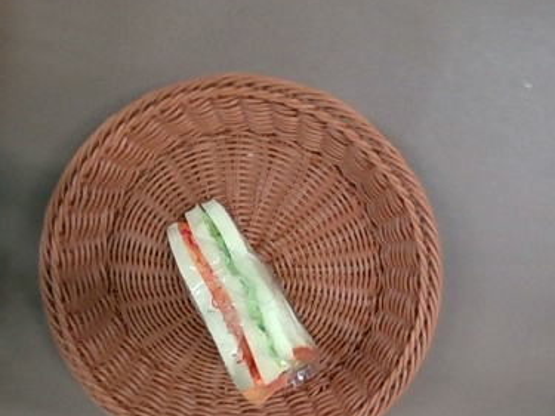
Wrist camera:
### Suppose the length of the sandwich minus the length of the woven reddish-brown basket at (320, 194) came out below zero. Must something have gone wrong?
no

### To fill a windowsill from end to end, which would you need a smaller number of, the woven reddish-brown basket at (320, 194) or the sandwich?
the woven reddish-brown basket

